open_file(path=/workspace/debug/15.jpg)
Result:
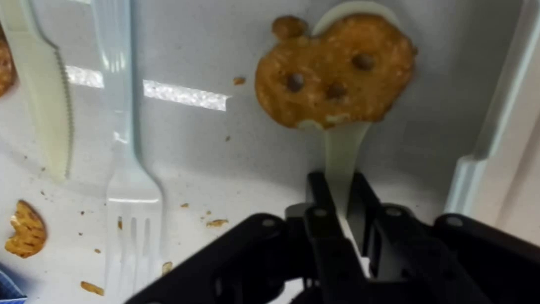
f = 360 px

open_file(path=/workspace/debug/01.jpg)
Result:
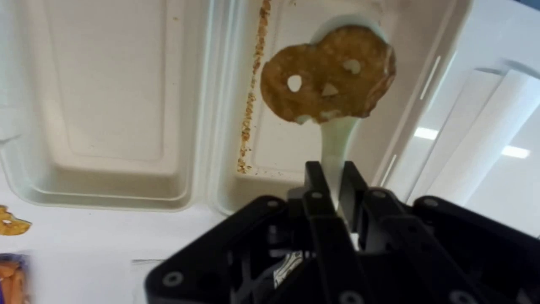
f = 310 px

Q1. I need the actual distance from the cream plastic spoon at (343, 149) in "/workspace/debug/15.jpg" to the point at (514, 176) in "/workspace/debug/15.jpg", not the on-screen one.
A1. 0.079 m.

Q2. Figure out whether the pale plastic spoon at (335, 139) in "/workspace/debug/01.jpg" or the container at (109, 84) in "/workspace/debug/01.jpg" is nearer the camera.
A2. The pale plastic spoon.

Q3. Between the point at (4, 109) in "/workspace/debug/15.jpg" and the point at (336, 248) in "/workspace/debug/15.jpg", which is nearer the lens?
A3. The point at (336, 248) in "/workspace/debug/15.jpg".

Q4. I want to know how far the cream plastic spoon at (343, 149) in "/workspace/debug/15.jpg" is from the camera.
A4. 0.162 m.

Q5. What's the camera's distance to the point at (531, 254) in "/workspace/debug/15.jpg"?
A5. 0.102 m.

